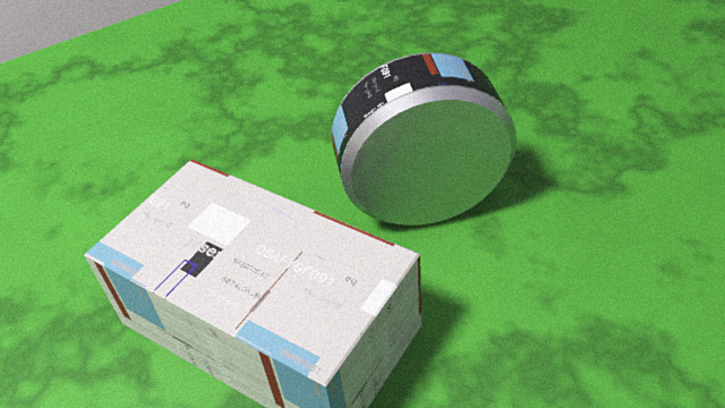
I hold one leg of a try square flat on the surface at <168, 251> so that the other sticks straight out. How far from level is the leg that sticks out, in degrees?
90°

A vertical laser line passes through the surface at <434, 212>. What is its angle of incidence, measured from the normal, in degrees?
90°

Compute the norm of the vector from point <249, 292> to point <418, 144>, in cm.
10.2 cm

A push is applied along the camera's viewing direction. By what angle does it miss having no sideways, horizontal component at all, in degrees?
45°

